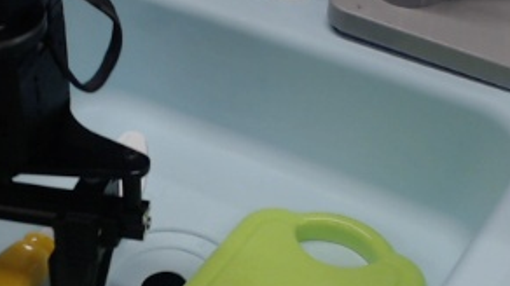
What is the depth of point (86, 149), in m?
0.342
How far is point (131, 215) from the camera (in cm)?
34.4
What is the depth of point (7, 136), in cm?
32.8
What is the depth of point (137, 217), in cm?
34.3
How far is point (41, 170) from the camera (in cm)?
33.4
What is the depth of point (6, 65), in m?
0.312
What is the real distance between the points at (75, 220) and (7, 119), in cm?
3.9
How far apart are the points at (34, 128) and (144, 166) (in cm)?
3.7
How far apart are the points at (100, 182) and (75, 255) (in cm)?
2.5
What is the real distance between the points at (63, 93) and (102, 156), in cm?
3.4
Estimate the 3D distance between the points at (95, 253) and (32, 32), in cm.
7.6
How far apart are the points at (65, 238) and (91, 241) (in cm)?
0.9
